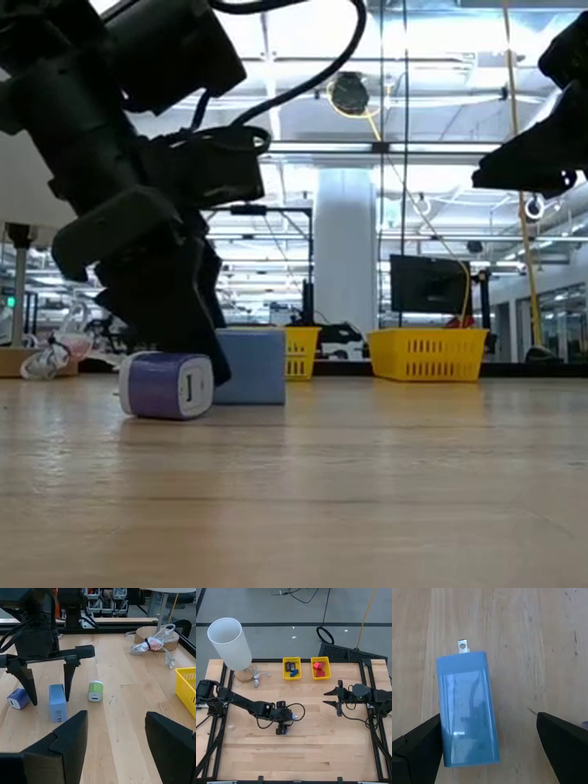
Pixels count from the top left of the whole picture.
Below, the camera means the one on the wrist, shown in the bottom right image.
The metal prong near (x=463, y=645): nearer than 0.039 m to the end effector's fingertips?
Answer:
No.
